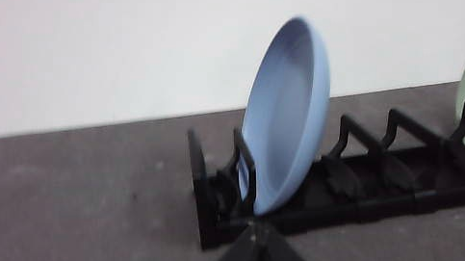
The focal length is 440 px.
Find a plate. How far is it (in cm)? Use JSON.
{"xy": [284, 120], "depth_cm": 45.8}
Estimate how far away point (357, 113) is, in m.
0.717
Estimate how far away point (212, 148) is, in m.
0.612
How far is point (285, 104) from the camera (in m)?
0.465
